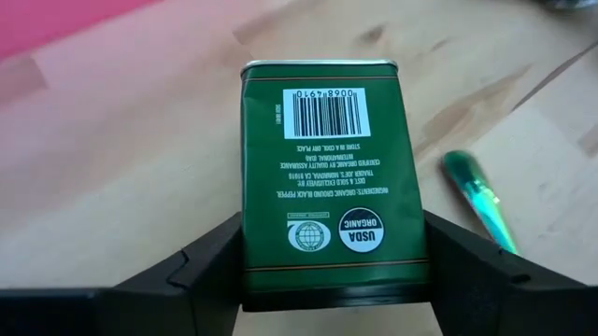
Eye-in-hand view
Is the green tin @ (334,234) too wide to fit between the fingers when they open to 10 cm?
nope
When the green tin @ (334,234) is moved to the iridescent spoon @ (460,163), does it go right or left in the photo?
right
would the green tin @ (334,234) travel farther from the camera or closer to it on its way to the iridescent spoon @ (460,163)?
farther
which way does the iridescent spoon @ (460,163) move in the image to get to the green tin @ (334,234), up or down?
down
